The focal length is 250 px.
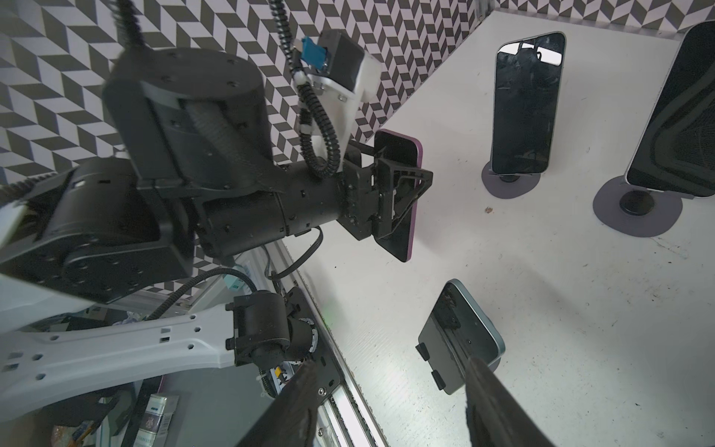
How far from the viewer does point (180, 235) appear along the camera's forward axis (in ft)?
0.53

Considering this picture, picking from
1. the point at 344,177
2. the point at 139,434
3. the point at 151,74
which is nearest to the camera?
the point at 151,74

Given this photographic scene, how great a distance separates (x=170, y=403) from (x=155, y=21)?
624 millimetres

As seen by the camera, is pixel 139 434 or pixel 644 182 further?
pixel 139 434

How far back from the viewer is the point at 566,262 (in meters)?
0.33

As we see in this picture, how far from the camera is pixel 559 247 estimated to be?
34.1 cm

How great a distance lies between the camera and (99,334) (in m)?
0.26

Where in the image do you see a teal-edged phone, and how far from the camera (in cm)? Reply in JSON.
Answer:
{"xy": [460, 332], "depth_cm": 23.9}

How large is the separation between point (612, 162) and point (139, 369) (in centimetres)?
64.3

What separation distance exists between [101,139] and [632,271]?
30.17 inches

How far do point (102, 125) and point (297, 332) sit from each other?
42.0 centimetres

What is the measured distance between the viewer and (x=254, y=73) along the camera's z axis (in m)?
0.14

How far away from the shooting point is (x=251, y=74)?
141 millimetres

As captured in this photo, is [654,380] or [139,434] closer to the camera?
[654,380]

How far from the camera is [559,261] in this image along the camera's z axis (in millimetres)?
335

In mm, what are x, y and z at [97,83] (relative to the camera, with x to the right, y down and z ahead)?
(-403, -201, 349)

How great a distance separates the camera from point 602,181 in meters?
0.35

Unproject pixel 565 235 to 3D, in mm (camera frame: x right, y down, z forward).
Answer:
(252, -1, 345)
